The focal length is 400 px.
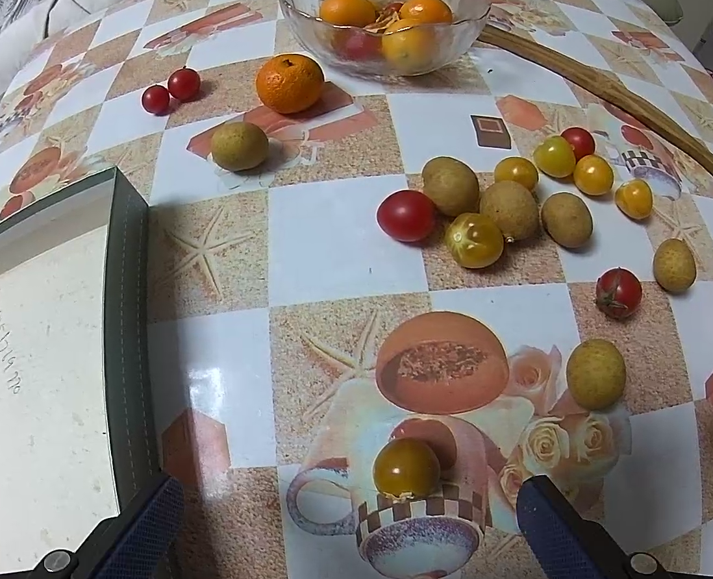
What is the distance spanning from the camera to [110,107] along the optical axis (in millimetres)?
231

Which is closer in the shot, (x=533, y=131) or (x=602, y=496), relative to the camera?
(x=602, y=496)

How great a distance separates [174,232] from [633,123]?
297 millimetres

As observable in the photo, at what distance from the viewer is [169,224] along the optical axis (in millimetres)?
182

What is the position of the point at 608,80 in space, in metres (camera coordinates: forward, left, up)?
(0.222, -0.180, 0.162)

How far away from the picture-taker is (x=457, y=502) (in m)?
0.128

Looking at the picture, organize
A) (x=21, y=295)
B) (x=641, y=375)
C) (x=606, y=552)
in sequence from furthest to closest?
(x=21, y=295) > (x=641, y=375) > (x=606, y=552)

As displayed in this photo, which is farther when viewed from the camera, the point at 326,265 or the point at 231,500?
the point at 326,265

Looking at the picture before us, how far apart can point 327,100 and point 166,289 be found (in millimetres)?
137

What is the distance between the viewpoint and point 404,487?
0.116m

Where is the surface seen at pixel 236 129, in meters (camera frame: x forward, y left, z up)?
(0.175, 0.056, 0.078)

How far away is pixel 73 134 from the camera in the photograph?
224 mm

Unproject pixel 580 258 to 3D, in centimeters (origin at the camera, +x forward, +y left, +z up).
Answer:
(17.0, -10.6, 1.9)

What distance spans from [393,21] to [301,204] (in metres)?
0.143

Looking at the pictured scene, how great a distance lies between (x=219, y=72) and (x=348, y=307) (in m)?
0.197

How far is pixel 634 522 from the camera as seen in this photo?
0.119m

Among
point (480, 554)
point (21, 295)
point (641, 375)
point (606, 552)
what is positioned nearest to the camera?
point (606, 552)

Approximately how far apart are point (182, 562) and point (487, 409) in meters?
0.136

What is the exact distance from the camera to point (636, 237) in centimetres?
17.6

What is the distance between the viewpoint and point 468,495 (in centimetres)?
12.9

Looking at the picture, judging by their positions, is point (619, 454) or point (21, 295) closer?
point (619, 454)

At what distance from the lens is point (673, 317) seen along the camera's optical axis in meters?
0.158

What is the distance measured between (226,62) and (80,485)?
0.269 m
